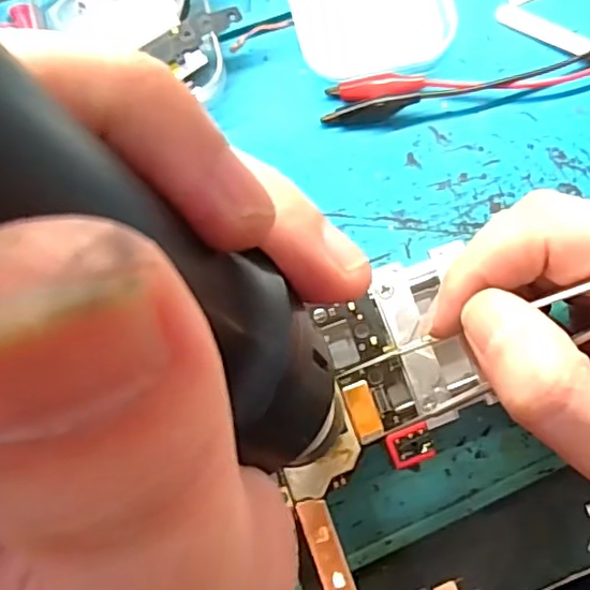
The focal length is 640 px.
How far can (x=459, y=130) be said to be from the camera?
25.1 centimetres

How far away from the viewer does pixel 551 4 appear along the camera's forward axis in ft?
0.826

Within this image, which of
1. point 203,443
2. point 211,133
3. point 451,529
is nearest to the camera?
point 203,443

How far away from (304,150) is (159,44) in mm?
64

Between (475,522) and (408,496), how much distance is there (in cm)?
2.9

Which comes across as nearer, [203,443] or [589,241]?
[203,443]

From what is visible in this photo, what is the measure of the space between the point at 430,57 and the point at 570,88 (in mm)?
60

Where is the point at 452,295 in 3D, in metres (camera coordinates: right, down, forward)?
(0.042, 0.000, 0.165)

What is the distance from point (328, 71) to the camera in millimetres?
253

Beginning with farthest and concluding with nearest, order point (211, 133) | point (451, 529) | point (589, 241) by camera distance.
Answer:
point (451, 529) → point (589, 241) → point (211, 133)

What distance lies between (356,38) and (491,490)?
0.185 meters

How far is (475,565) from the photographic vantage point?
237 mm

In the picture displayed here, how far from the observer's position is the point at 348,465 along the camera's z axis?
0.698ft

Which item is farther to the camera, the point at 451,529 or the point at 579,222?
the point at 451,529

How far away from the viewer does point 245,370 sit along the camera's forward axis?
92 millimetres

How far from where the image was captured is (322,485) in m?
0.213

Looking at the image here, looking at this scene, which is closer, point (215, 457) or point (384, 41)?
point (215, 457)

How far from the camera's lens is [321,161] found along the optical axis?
255mm

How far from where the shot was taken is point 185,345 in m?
0.054

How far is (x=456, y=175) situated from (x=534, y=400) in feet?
0.429

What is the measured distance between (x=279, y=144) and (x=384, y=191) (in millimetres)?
45

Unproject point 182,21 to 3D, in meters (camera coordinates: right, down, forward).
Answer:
(-0.040, -0.102, 0.245)

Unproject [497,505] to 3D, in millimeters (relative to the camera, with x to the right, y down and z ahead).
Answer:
(77, 80, 238)
